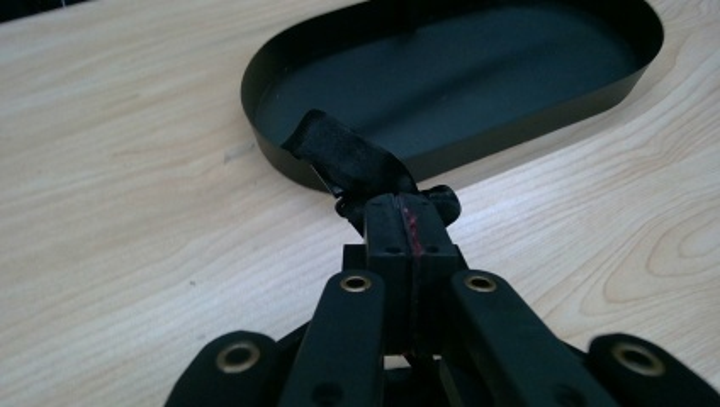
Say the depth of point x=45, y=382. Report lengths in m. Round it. About 0.17 meters
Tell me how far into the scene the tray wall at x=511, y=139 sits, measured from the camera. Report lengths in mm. About 229 millimeters
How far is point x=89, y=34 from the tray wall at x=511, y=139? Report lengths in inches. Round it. About 15 inches
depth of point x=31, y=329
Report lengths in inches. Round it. About 7 inches
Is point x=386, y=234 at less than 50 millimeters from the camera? No
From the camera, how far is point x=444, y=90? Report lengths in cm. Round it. About 27 centimeters
